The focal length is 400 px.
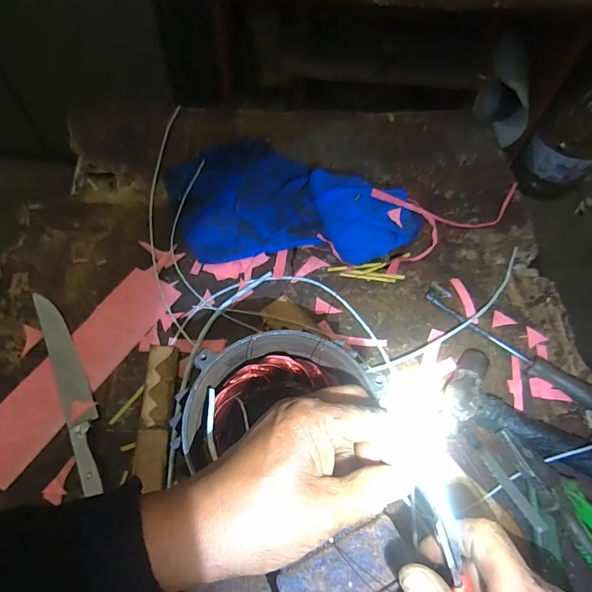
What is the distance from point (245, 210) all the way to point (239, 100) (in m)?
1.03

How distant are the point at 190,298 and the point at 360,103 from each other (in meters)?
1.05

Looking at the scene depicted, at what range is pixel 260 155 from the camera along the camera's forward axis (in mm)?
620

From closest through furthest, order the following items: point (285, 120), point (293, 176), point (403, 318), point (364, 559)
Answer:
1. point (364, 559)
2. point (403, 318)
3. point (293, 176)
4. point (285, 120)

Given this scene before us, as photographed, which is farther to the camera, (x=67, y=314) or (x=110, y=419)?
(x=67, y=314)

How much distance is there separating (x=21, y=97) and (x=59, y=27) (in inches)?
10.10

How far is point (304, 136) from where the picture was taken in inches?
25.66

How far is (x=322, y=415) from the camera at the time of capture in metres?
0.21

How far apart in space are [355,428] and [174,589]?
0.12 metres

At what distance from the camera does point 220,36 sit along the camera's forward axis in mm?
1180

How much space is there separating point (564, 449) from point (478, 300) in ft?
0.65

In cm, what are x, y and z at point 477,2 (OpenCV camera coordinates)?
(46.4, -74.4, 106.7)

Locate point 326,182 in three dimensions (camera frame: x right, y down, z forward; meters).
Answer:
(0.040, -0.148, 0.535)

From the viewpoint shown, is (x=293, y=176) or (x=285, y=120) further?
(x=285, y=120)

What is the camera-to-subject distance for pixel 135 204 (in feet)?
1.88

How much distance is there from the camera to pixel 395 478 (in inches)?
8.97

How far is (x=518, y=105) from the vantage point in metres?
1.34

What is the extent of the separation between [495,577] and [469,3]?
1.29 m

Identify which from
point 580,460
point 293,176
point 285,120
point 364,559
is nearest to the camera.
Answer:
point 364,559

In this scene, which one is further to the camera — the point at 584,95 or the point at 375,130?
the point at 584,95

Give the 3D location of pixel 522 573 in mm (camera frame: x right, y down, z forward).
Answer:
(119, 146, 199)

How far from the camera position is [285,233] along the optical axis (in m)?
0.55

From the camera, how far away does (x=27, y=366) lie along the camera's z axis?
44.4 cm
